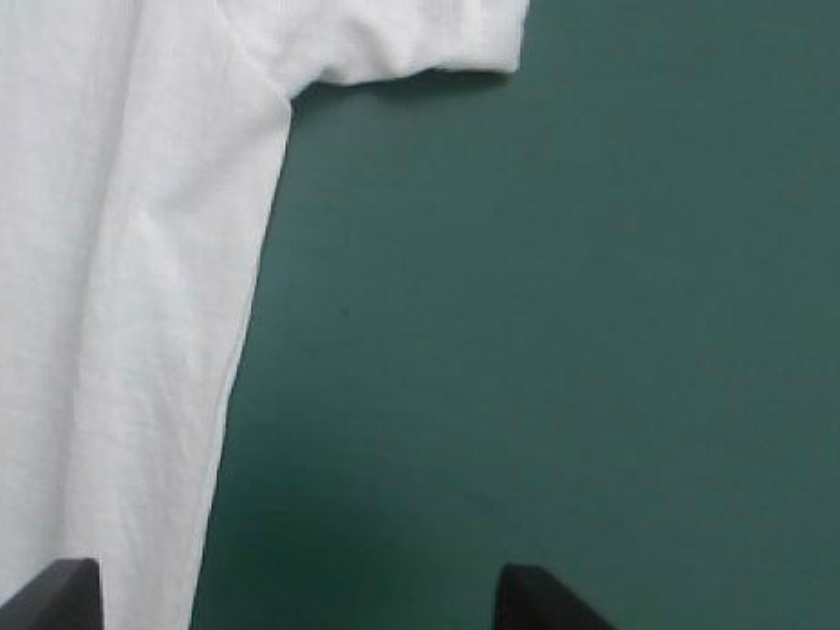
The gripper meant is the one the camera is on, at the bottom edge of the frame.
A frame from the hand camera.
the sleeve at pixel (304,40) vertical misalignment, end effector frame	Up by 8 cm.
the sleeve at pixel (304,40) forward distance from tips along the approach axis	15 cm.
